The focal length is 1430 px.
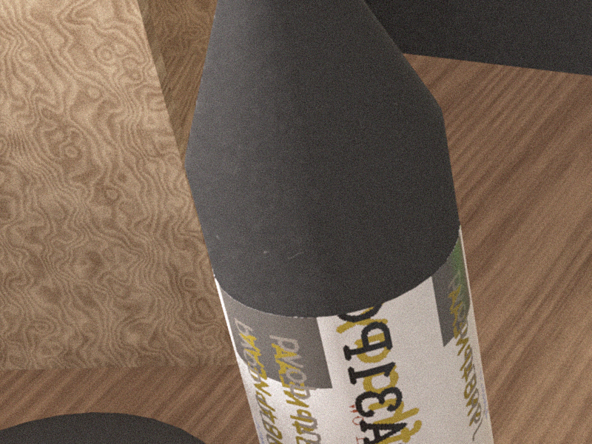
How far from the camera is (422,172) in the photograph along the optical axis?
1.285 ft

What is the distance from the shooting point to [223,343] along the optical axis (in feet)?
2.060

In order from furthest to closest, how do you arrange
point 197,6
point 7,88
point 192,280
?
point 197,6 → point 192,280 → point 7,88

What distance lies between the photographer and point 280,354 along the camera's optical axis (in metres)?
0.415

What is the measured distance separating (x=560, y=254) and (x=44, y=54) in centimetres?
25.3

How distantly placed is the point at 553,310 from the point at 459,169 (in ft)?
0.423

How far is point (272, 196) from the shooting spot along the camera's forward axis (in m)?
0.383

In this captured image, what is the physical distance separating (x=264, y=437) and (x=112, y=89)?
174mm

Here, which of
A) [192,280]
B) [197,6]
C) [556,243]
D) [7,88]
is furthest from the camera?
[197,6]

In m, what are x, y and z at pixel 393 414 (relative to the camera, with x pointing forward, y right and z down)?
(0.423, 0.029, 0.057)

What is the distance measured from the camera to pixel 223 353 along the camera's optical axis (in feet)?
2.071

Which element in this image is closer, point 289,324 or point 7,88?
point 289,324

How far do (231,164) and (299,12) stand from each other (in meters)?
0.045

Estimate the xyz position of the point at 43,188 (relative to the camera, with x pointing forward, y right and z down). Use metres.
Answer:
(0.596, -0.105, -0.014)

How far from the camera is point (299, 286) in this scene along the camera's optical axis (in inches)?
15.61

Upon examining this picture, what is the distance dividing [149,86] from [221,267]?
16.3 cm

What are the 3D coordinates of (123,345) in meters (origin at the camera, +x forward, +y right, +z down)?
(0.640, -0.077, 0.055)

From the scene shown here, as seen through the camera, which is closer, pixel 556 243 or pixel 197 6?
pixel 556 243

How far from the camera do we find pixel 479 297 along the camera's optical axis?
2.100 ft

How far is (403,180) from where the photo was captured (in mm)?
387

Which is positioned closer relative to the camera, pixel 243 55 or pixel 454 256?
pixel 243 55

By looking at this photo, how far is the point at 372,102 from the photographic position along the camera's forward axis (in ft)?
1.252

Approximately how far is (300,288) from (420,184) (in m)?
0.044
